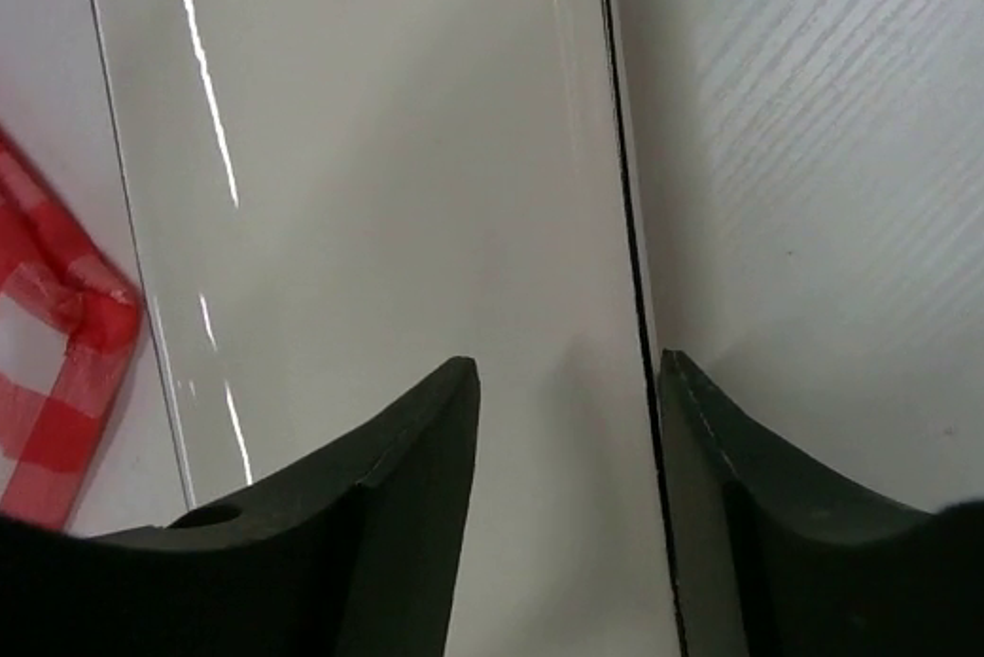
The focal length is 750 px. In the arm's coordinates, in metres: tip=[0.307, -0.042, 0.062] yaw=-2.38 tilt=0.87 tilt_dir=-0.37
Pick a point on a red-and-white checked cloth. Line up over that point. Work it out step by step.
Red-and-white checked cloth: at (63, 328)
Where the gripper would land: (644, 335)
Offset right in the image ≈ -0.203 m
Offset up in the image ≈ -0.009 m
Image right, in the arm's axes = (cos(yaw), sin(yaw)) = (cos(-2.38), sin(-2.38)) = (-0.724, -0.690)
Image up, in the arm's axes = (-sin(yaw), cos(yaw)) = (0.690, -0.724)
Move = offset right × image right + offset up × image up = -0.203 × (-0.724, -0.690) + (-0.009) × (0.690, -0.724) = (0.141, 0.147) m
Target = tip + move = (0.307, -0.042) + (0.141, 0.147) = (0.448, 0.105) m
Distance to move = √(0.141² + 0.147²) = 0.204 m
Lined up before the move (within 0.02 m)? 0.204 ≥ 0.02, so no
